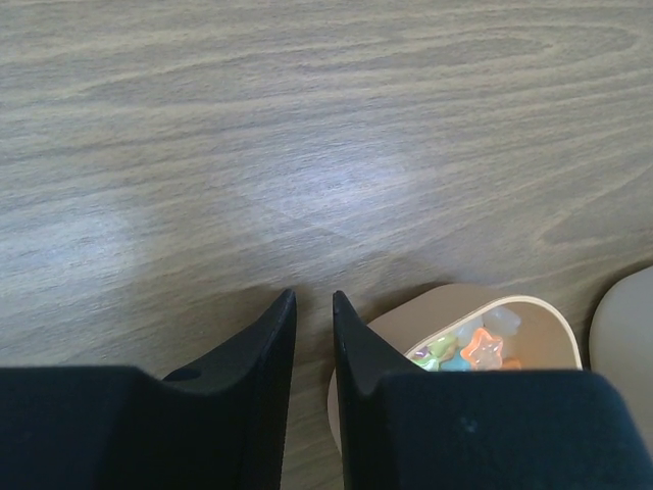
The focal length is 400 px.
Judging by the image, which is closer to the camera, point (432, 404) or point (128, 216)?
point (432, 404)

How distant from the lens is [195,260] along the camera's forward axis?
0.148 meters

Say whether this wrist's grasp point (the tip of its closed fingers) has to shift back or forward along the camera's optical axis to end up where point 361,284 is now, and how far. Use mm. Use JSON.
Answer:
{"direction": "forward", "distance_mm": 24}

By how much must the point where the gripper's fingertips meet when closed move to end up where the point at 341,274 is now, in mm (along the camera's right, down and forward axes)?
(11, -9, 20)

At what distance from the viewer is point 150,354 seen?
145 millimetres

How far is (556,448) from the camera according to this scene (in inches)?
1.15

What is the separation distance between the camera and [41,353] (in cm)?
13.2

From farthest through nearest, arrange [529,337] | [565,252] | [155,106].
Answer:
[565,252] → [529,337] → [155,106]

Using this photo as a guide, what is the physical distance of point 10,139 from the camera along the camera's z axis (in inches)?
4.87

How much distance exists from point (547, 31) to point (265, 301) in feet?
0.626

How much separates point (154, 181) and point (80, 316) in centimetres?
5.3

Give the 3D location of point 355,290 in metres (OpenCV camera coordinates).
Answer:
(0.011, 0.017, 0.173)

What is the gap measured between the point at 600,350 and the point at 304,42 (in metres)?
0.217

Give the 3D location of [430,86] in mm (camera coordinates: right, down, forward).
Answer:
(45, -73, 176)

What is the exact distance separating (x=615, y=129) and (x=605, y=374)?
13.6 centimetres

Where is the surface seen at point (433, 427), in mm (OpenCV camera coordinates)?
(8, 14, 30)

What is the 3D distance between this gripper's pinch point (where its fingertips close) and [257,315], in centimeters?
2.5

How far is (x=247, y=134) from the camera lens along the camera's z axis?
0.492 ft

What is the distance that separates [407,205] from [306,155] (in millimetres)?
51

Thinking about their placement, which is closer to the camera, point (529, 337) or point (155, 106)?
point (155, 106)

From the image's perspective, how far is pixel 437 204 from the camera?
0.602 feet

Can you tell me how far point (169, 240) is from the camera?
0.144 metres

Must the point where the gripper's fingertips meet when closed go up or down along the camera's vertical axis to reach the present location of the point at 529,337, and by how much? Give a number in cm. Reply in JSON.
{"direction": "down", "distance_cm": 2.1}

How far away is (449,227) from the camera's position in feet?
0.614

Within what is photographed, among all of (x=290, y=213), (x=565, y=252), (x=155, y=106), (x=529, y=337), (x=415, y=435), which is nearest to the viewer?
(x=415, y=435)

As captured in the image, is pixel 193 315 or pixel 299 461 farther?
pixel 299 461

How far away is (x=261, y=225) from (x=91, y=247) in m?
0.059
